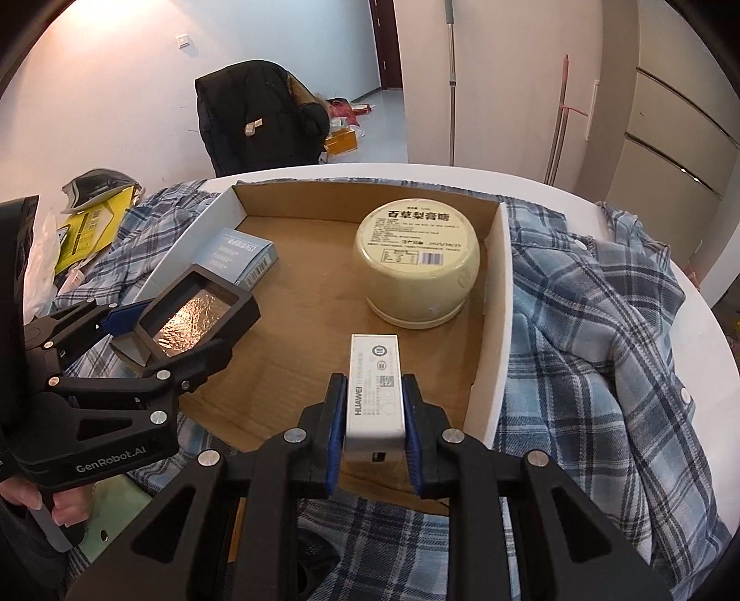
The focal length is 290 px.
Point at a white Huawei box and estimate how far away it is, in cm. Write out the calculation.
Position in the image: (373, 393)
Edge pixels: (347, 396), (403, 399)
Size in pixels = √((403 − 347)² + (399 − 396)²) = 56 px
Physical size ≈ 2.0 cm
Depth = focal length × physical size ÷ size in pixels = 290 × 2.0 ÷ 56 = 10.4 cm
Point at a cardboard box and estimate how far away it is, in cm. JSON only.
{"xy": [287, 199], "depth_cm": 22.9}
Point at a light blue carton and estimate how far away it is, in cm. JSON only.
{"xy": [241, 254], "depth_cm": 20.0}
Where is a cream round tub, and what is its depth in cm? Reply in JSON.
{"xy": [416, 259], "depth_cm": 13.9}
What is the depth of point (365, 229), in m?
0.155
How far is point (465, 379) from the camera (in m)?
0.148
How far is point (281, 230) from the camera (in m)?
0.239
